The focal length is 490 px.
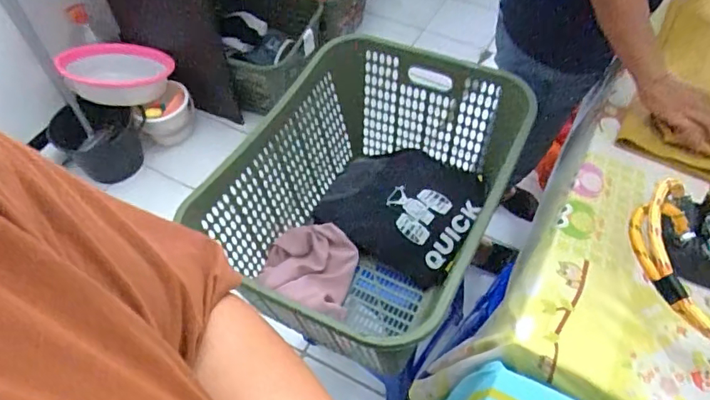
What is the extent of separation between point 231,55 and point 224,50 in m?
0.040

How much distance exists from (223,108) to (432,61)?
1.291 metres

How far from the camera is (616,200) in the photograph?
70.9 centimetres

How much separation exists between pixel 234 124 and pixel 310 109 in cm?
111.5

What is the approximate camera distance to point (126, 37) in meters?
2.230

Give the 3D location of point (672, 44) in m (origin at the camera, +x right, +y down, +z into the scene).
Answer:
(0.605, -0.295, 0.936)

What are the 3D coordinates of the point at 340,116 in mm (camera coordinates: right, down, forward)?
(-32, -187, 1101)

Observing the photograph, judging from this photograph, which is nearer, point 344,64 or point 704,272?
point 704,272

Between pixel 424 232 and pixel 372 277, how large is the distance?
0.459ft

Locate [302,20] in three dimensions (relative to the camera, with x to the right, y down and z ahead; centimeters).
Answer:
(-21.2, -72.8, 199.4)

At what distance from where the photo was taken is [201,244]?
0.348m

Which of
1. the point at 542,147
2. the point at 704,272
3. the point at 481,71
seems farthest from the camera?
the point at 542,147

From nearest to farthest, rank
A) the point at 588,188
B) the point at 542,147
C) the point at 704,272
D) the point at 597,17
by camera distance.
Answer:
the point at 704,272 → the point at 588,188 → the point at 597,17 → the point at 542,147

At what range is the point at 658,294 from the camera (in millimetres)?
629

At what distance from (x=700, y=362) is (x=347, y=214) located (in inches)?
26.13

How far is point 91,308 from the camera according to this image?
0.186m

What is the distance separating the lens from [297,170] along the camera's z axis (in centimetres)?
101.6

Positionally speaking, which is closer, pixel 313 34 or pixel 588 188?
pixel 588 188

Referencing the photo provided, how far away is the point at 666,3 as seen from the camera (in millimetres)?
919

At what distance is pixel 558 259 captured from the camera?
2.134ft

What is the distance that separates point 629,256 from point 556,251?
9.1 cm

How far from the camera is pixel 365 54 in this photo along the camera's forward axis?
1.005m

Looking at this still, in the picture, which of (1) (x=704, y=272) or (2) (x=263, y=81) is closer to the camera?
(1) (x=704, y=272)
